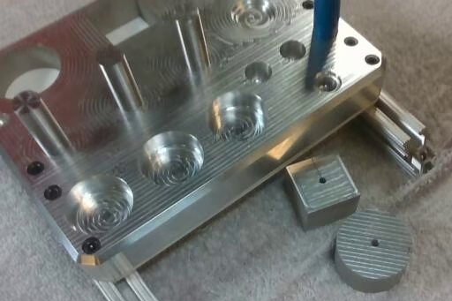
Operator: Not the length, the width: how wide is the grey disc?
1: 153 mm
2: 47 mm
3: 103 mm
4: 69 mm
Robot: 2
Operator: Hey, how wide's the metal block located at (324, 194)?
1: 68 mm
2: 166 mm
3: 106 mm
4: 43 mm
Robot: 4
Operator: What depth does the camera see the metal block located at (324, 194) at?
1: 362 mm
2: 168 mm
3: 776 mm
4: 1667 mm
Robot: 1
